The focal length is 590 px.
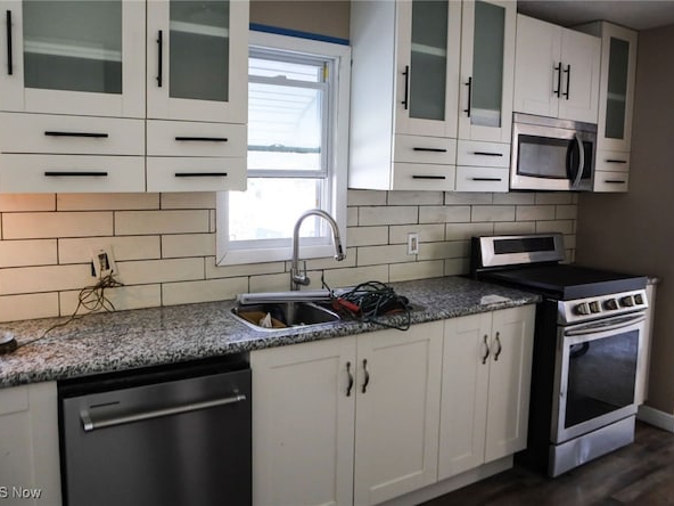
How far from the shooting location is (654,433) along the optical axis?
3.41 metres

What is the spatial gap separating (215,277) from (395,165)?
92 centimetres

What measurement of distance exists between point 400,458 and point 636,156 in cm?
235

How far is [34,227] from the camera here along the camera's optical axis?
211 centimetres

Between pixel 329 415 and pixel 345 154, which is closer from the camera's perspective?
pixel 329 415

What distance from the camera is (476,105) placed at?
2.84 m

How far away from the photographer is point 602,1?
2.99 meters

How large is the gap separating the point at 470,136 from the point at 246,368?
160 centimetres

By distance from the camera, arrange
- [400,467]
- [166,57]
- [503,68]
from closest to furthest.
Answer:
1. [166,57]
2. [400,467]
3. [503,68]

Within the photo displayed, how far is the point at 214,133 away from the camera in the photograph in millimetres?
2097

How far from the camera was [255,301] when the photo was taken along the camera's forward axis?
2410 millimetres

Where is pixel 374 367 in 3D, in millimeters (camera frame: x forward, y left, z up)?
(2279, -143, -444)

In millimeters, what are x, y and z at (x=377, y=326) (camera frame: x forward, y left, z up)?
(2240, -154, -280)

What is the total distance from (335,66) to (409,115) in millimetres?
454

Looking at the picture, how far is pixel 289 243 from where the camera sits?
9.03 feet

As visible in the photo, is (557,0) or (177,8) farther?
(557,0)

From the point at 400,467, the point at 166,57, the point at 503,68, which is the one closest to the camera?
the point at 166,57

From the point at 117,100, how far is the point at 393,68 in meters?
1.20

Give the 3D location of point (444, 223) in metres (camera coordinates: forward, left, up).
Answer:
(3.22, -0.59, 0.16)

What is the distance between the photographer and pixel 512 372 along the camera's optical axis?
9.10 ft

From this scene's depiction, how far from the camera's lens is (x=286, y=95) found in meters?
2.70

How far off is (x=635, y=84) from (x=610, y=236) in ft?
3.02

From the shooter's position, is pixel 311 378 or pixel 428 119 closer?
pixel 311 378
